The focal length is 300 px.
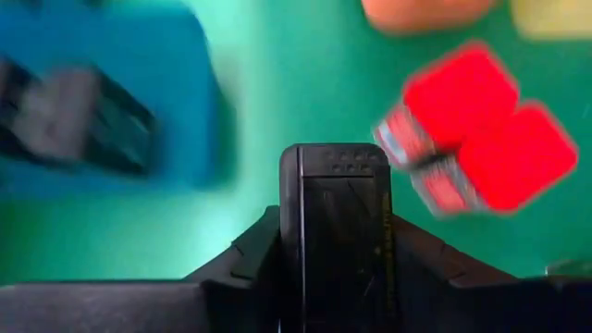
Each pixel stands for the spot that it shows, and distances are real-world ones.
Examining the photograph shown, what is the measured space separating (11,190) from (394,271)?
0.305 metres

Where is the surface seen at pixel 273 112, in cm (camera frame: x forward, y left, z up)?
(26.4, 2.2, 5.0)

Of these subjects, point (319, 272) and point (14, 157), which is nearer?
point (319, 272)

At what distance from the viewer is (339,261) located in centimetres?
7.8

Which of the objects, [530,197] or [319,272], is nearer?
[319,272]

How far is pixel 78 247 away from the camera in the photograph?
236 mm

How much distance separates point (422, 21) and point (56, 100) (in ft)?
0.917

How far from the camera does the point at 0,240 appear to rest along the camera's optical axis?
23.5cm

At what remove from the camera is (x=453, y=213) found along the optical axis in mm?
252

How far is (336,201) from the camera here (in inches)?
3.20

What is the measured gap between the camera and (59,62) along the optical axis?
25.1cm

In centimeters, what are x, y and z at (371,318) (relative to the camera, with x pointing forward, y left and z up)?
(7.6, -1.8, -3.8)

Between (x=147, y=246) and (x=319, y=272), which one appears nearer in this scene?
(x=319, y=272)

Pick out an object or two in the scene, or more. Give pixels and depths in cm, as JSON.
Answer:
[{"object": "dark grey rectangular box", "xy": [335, 222], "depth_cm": 8.0}]

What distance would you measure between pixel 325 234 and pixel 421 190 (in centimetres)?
19.3

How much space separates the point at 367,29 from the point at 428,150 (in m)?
0.151

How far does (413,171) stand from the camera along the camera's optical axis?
9.70 inches

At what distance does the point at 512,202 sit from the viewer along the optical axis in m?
0.173
